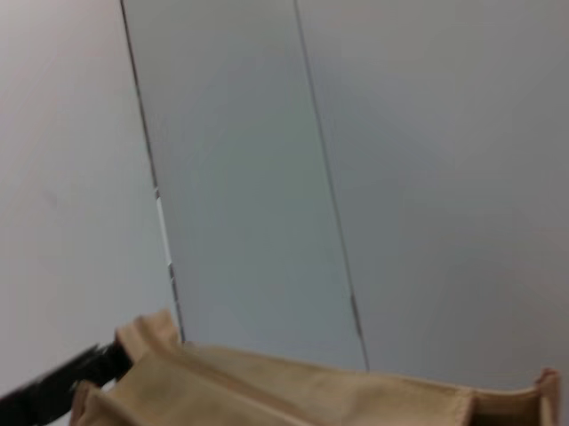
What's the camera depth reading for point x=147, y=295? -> 88.1 centimeters.
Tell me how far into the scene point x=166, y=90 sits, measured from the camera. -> 87.1 centimeters.
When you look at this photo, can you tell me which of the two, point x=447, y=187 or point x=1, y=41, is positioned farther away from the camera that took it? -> Point x=1, y=41.
